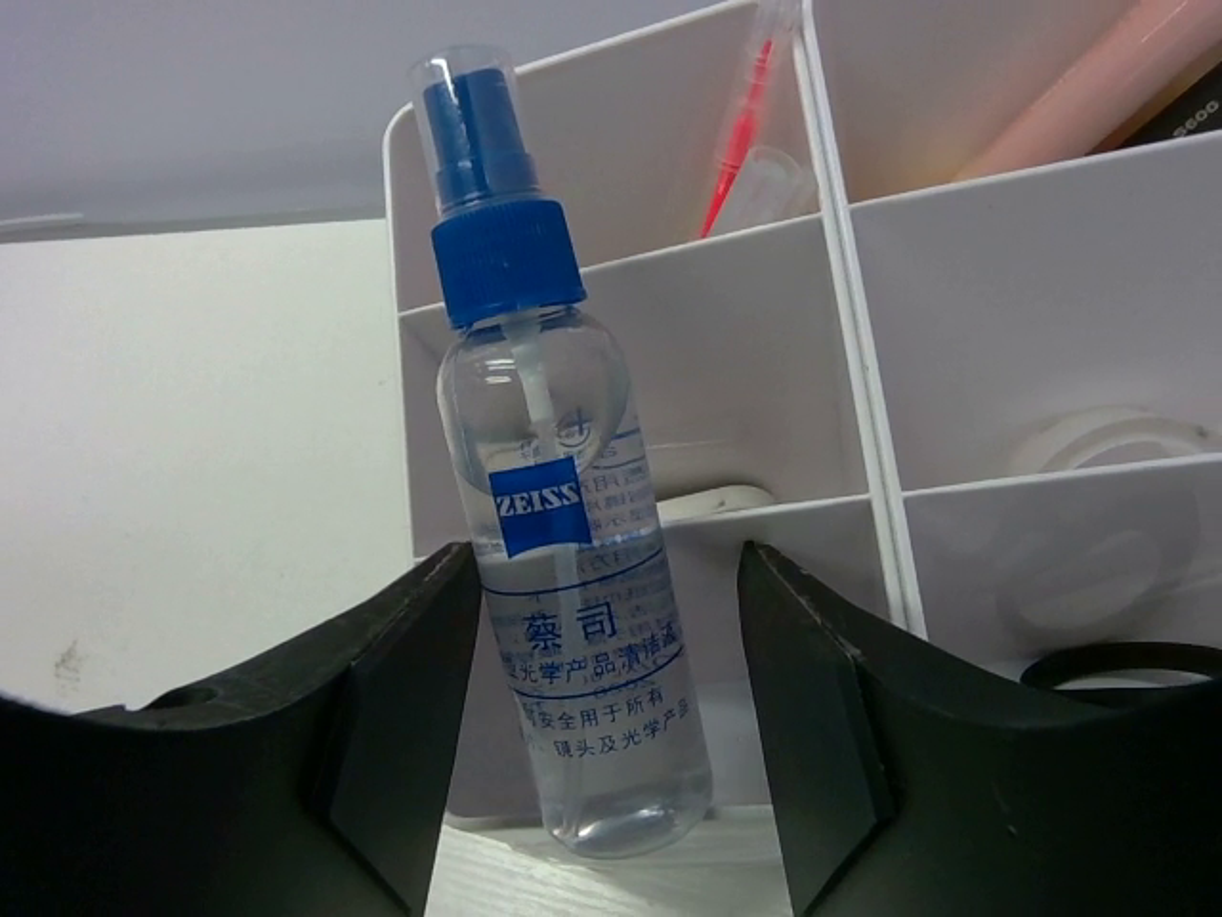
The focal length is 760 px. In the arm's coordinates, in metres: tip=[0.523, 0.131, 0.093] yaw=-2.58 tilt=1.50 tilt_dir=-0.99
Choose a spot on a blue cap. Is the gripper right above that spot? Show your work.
Blue cap: at (508, 260)
Going straight down, the gripper lands at: (604, 560)
Gap right in the image ≈ 0.003 m
Gap up in the image ≈ 0.018 m
Image right, in the arm's axes = (cos(yaw), sin(yaw)) = (cos(-2.58), sin(-2.58)) = (-0.846, -0.533)
Image up, in the arm's axes = (-sin(yaw), cos(yaw)) = (0.533, -0.846)
Move = gap right × image right + gap up × image up = 0.003 × (-0.846, -0.533) + 0.018 × (0.533, -0.846) = (0.007, -0.017) m
New position = tip + move = (0.523, 0.131) + (0.007, -0.017) = (0.530, 0.114) m
Distance to move = √(0.007² + (-0.017)²) = 0.018 m
Lined up (within 0.02 m)? 0.018 < 0.02, so yes
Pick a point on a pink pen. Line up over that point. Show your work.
Pink pen: at (736, 144)
Going straight down, the gripper lands at: (604, 560)
Gap right in the image ≈ 0.039 m
Gap up in the image ≈ 0.075 m
Image right, in the arm's axes = (cos(yaw), sin(yaw)) = (cos(-2.58), sin(-2.58)) = (-0.846, -0.533)
Image up, in the arm's axes = (-sin(yaw), cos(yaw)) = (0.533, -0.846)
Move = gap right × image right + gap up × image up = 0.039 × (-0.846, -0.533) + 0.075 × (0.533, -0.846) = (0.007, -0.084) m
New position = tip + move = (0.523, 0.131) + (0.007, -0.084) = (0.530, 0.047) m
Distance to move = √(0.007² + (-0.084)²) = 0.084 m
Lined up before moving (within 0.02 m)? 0.084 ≥ 0.02, so no
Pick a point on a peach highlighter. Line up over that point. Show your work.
Peach highlighter: at (1098, 98)
Going straight down, the gripper lands at: (604, 560)
Gap right in the image ≈ 0.109 m
Gap up in the image ≈ 0.074 m
Image right, in the arm's axes = (cos(yaw), sin(yaw)) = (cos(-2.58), sin(-2.58)) = (-0.846, -0.533)
Image up, in the arm's axes = (-sin(yaw), cos(yaw)) = (0.533, -0.846)
Move = gap right × image right + gap up × image up = 0.109 × (-0.846, -0.533) + 0.074 × (0.533, -0.846) = (-0.053, -0.121) m
New position = tip + move = (0.523, 0.131) + (-0.053, -0.121) = (0.470, 0.010) m
Distance to move = √((-0.053)² + (-0.121)²) = 0.132 m
Lined up before moving (within 0.02 m)? 0.132 ≥ 0.02, so no
